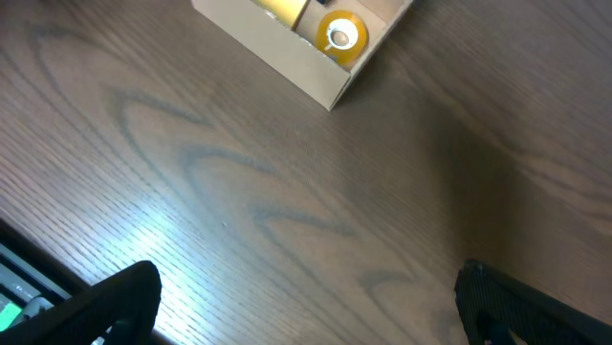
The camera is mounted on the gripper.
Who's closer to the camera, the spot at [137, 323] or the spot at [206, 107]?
spot at [137, 323]

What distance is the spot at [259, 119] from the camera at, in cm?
34.0

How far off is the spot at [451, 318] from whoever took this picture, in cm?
33.8

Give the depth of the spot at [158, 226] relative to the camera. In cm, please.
31.9

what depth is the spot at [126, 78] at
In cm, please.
33.0

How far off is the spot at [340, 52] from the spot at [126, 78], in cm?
23.2

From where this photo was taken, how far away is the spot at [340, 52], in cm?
33.6

